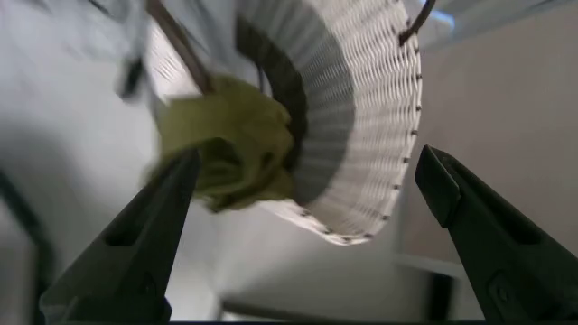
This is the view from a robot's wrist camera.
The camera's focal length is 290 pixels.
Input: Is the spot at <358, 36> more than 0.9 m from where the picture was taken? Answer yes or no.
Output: no
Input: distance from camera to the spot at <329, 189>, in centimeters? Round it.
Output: roughly 52 cm
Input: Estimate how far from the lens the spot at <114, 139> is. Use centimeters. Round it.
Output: roughly 64 cm
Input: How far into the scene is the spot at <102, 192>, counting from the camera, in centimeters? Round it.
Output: roughly 62 cm
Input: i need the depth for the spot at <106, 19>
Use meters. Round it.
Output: roughly 0.28 m
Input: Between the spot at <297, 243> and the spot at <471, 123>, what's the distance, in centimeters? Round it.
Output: roughly 65 cm
